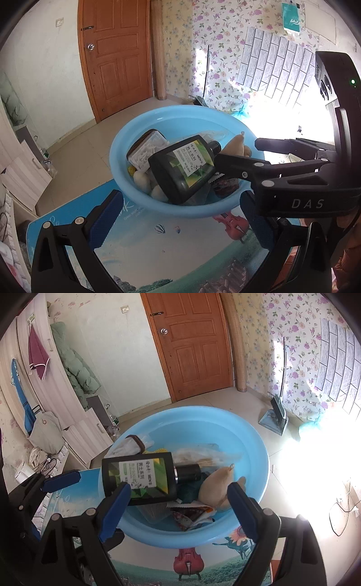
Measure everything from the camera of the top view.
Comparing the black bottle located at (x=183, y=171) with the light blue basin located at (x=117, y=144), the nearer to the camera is the black bottle.
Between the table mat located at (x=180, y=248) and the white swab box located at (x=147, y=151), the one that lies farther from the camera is the table mat.
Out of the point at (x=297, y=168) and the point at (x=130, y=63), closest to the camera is the point at (x=297, y=168).
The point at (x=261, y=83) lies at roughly 962 mm from the camera.
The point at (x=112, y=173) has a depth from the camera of 167 mm.
